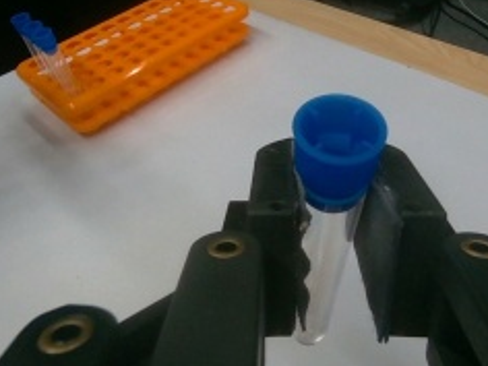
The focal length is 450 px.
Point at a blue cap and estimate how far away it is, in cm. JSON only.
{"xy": [340, 125], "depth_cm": 8.7}
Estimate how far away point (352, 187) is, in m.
0.084
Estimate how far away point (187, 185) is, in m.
0.394
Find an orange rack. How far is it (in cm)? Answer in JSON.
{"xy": [133, 56], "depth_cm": 46.9}
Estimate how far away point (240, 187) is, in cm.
38.6
